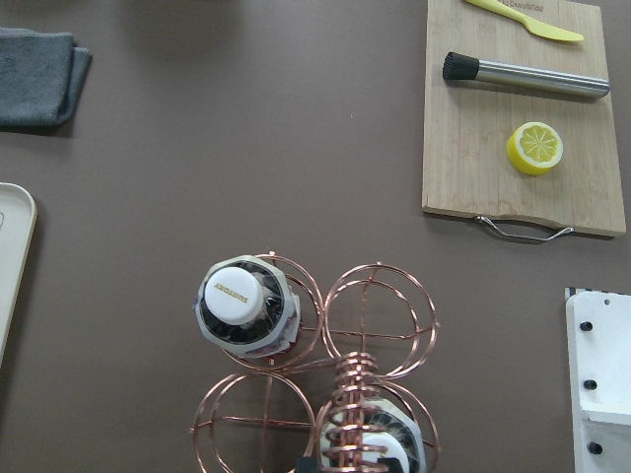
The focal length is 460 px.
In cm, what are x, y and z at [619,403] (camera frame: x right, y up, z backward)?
(31.2, -16.9, -46.9)

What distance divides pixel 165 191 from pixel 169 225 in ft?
0.128

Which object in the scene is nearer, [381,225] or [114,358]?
[114,358]

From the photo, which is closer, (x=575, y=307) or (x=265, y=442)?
(x=265, y=442)

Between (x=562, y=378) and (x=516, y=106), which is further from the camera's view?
(x=516, y=106)

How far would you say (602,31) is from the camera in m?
0.632

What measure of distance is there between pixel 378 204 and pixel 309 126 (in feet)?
0.408

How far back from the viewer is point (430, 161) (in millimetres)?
536

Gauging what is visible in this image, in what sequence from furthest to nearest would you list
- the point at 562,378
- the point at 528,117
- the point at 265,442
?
the point at 528,117
the point at 562,378
the point at 265,442

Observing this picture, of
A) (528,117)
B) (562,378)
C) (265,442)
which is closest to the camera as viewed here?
(265,442)

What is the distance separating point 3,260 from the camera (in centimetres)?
46.2

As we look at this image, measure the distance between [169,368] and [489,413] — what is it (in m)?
0.327

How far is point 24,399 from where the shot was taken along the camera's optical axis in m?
0.430

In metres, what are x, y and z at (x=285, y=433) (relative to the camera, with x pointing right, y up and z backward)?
(-0.030, -0.188, -0.444)

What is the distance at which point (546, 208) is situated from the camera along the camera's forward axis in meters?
0.531

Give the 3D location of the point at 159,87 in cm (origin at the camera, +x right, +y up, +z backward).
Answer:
(-18.4, 17.9, -53.9)

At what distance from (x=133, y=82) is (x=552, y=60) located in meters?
0.530

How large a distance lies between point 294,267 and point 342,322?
0.078m

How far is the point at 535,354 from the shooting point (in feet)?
1.614

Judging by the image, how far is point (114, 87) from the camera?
0.533 metres

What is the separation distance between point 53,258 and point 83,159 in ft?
0.374

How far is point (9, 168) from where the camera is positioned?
1.615 feet

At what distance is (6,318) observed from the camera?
440mm
